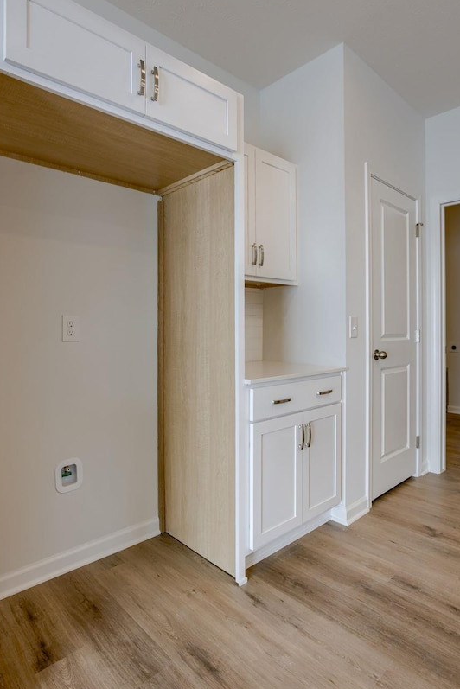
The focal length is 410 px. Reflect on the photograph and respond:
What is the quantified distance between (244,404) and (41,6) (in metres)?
1.58

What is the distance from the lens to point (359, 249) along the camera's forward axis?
248 cm

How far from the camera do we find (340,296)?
238 centimetres

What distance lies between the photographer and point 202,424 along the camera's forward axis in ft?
6.72

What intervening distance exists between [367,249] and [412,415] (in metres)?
1.37

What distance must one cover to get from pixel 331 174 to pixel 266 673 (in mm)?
2350

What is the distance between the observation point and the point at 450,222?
5190mm

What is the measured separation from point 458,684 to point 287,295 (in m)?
1.94

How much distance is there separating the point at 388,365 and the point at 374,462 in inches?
25.7

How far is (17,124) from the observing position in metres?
1.48

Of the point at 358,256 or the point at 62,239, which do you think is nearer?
the point at 62,239

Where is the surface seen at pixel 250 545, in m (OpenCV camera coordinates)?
(0.09, 0.91, 1.93)

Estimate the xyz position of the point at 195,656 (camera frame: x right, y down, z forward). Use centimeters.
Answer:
(-12, 109, 150)

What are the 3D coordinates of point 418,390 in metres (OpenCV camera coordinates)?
(1.43, 0.34, 3.17)

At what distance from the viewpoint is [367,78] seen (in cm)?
253

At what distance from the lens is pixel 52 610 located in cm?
173

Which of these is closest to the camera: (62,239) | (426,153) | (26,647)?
(26,647)

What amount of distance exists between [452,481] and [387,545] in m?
1.18

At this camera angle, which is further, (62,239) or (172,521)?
(172,521)

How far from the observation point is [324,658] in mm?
1491

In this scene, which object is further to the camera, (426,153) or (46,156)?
(426,153)

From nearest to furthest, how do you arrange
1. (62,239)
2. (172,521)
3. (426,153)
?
(62,239)
(172,521)
(426,153)

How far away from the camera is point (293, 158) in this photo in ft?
8.54
